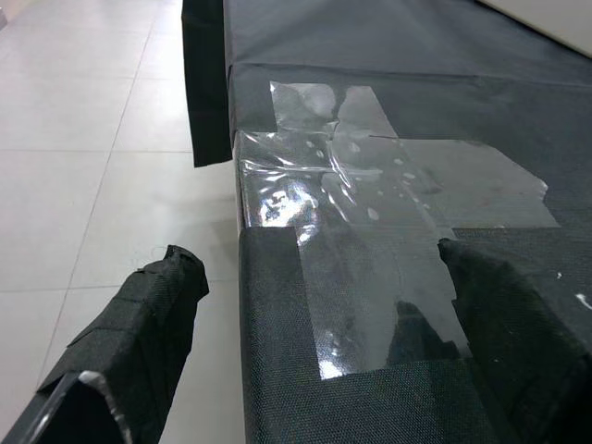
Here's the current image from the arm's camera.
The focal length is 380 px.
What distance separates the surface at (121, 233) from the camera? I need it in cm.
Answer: About 87.9 cm from the camera.
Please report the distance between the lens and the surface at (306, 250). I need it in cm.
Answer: Depth: 13.2 cm.
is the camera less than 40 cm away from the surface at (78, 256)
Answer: nope
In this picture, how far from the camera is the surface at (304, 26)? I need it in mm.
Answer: Looks like 277 mm.
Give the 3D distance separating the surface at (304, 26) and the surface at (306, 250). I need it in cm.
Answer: roughly 21.6 cm
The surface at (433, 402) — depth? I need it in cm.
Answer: I'd estimate 9.8 cm.
